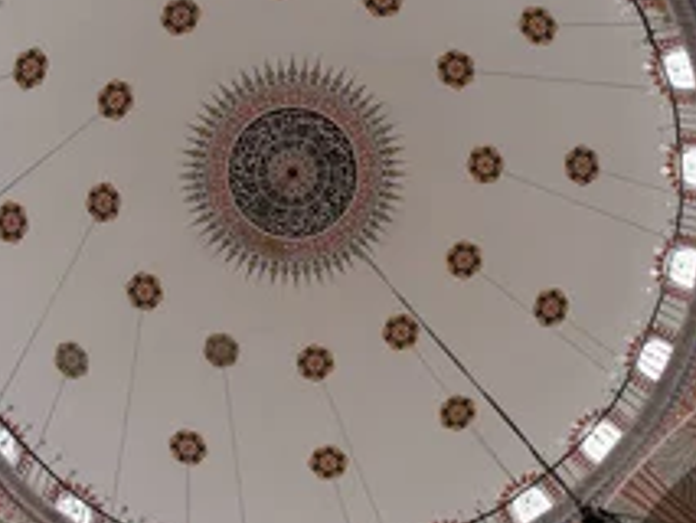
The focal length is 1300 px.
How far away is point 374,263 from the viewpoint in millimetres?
12176

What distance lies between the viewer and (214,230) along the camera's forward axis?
12166 millimetres

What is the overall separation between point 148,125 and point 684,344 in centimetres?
511

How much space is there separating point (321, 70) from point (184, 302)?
2.47 m

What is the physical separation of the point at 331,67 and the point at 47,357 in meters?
3.67

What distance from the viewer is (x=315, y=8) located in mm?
11834

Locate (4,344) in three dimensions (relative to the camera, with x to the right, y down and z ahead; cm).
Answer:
(-288, 71, 1095)

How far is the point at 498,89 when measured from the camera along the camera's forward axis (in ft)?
39.0

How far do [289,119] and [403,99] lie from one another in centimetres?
107

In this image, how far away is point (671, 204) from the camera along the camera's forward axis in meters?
10.8

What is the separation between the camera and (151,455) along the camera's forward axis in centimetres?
1154

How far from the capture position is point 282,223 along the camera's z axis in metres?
12.2

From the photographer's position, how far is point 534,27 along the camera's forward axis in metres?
11.5

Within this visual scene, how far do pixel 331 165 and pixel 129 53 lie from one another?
2079mm

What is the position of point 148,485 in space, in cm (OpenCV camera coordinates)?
(-175, 196, 1133)

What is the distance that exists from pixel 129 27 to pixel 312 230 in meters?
2.44

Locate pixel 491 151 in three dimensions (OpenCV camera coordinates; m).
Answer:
(1.31, -0.99, 12.00)

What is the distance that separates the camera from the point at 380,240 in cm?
1219
